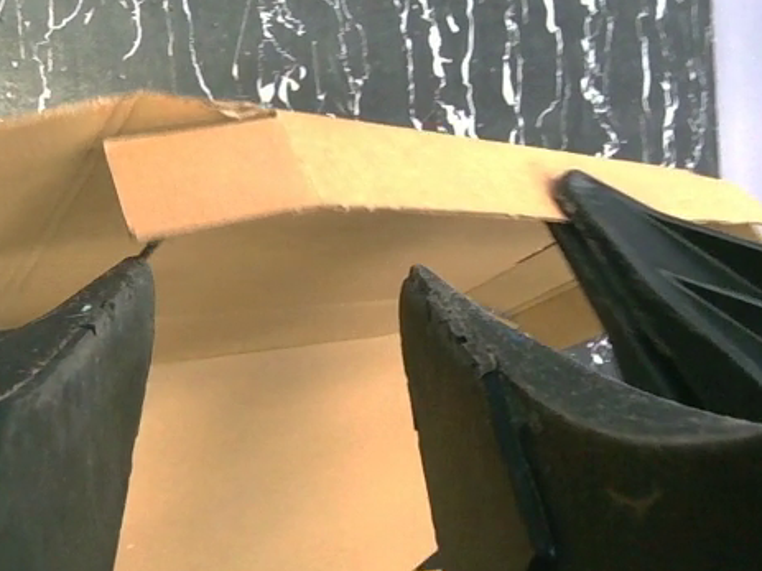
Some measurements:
How far must you still advance to be level with the cardboard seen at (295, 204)? Answer in centimetres. 0.7 centimeters
